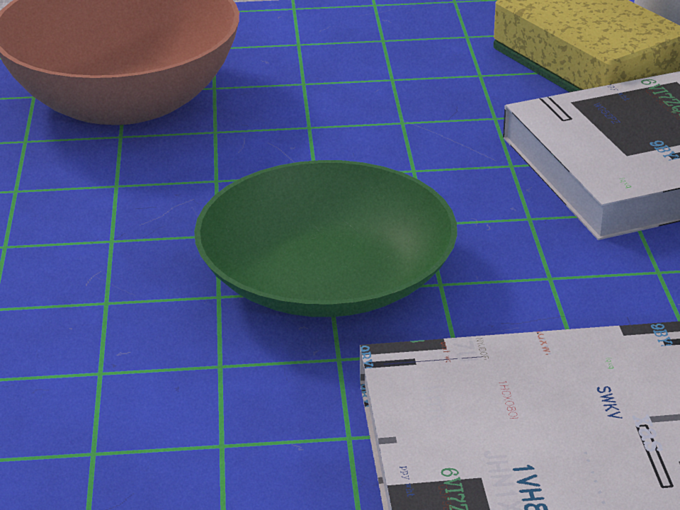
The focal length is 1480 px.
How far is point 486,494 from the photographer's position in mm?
595

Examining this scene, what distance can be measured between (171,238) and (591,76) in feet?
0.937

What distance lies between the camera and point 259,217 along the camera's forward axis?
31.05 inches

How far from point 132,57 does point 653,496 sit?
50.1 centimetres

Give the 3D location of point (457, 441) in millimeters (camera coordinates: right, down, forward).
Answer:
(49, 79, 622)

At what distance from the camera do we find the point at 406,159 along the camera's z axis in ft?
2.826

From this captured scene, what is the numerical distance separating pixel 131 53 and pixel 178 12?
0.040 metres

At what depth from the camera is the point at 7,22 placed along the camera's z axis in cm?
91.1

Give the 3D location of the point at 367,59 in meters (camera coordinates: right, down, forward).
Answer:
(0.018, -0.128, 0.968)

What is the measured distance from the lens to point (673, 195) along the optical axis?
0.793 metres

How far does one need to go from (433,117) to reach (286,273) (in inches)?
7.48

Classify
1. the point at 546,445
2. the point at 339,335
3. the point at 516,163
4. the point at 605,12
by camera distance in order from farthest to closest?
the point at 605,12, the point at 516,163, the point at 339,335, the point at 546,445

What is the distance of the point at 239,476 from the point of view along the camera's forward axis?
2.100 feet

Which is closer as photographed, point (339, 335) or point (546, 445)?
point (546, 445)

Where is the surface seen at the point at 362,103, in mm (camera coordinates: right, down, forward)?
(14, -95, 919)

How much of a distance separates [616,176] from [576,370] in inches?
6.86

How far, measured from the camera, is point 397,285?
2.447ft

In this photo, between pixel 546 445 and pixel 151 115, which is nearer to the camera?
pixel 546 445

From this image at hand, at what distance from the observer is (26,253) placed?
0.785 metres

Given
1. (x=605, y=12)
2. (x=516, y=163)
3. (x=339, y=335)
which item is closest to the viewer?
(x=339, y=335)

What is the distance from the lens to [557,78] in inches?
36.70

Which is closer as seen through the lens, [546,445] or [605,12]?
[546,445]

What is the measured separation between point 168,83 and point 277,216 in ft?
0.386
